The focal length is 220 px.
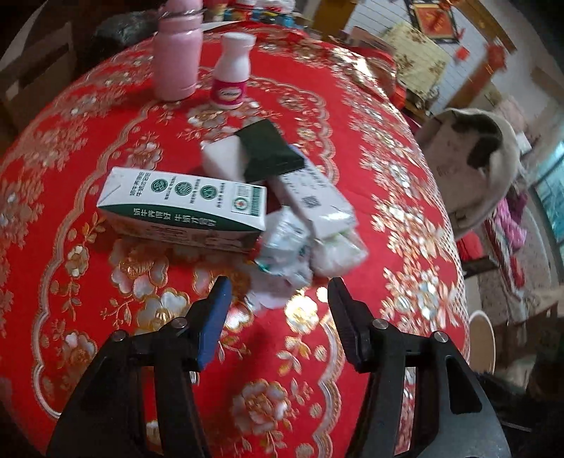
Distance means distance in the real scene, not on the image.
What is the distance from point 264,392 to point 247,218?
0.127m

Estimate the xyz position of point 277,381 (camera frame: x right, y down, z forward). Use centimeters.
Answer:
(-0.1, 11.3, 13.5)

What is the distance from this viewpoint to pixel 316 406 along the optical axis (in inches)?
5.13

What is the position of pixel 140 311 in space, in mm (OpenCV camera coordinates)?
(-102, 60, 129)

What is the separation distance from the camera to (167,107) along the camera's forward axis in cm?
23.6

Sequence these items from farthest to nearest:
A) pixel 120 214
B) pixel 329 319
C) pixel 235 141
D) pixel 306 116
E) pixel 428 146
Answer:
pixel 428 146 → pixel 306 116 → pixel 235 141 → pixel 329 319 → pixel 120 214

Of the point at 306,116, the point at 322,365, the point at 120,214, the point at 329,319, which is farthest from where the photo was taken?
the point at 306,116

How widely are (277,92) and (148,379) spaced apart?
16.68 inches

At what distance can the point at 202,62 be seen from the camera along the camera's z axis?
33.3cm

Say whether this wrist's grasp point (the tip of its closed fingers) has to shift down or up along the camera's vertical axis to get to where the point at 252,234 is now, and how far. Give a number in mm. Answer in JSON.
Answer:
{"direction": "up", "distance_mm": 32}

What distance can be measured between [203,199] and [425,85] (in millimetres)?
3102

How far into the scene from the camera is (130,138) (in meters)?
0.196

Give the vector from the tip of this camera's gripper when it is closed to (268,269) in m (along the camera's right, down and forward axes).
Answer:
(-0.006, -0.010, 0.005)

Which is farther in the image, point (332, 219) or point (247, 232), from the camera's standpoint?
point (332, 219)

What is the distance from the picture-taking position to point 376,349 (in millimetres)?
65

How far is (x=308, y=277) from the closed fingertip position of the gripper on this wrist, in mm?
41

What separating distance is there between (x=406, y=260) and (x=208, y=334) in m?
0.237

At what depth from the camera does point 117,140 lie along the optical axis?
0.189 m

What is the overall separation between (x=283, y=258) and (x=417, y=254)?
0.680 ft

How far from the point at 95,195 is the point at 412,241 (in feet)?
1.222

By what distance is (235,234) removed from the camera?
0.452 feet

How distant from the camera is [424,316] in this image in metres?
0.199

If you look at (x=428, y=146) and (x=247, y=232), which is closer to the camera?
(x=247, y=232)

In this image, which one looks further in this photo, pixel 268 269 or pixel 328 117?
pixel 328 117

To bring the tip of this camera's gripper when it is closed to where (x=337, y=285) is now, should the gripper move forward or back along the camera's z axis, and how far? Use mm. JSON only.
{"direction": "back", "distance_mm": 24}

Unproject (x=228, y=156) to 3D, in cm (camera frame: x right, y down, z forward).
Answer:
(-4.4, -6.5, 18.0)

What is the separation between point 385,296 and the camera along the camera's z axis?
0.197 metres
